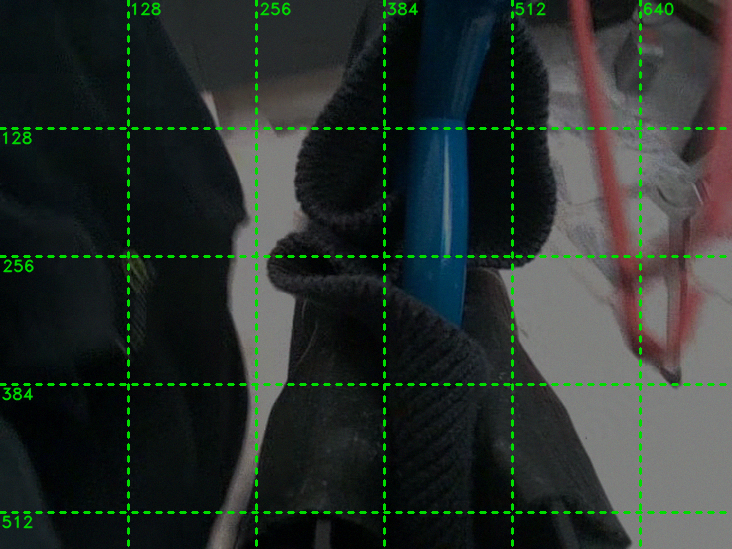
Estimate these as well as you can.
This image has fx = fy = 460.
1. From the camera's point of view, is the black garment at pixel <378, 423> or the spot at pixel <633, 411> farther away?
spot at pixel <633, 411>
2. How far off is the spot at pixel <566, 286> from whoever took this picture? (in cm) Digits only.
86.7
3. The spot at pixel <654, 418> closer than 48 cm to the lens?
no
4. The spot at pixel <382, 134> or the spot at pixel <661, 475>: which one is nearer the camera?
spot at pixel <382, 134>
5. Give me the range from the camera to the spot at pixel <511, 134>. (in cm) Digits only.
7.0
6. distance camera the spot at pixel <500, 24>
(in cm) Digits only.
6.1
